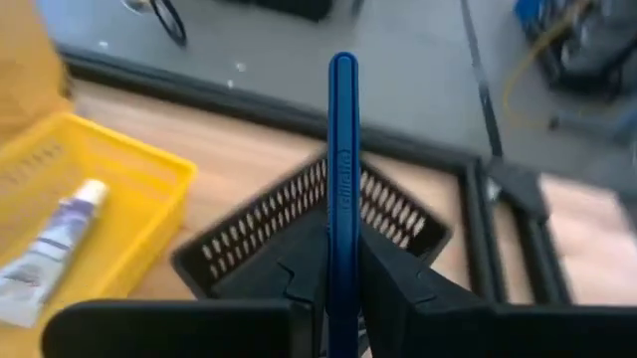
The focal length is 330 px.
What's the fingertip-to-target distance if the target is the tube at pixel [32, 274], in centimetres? 21.2
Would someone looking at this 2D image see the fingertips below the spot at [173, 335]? No
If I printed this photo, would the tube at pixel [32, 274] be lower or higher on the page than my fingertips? Lower
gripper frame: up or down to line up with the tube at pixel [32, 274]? down
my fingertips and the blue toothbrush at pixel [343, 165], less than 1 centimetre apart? No
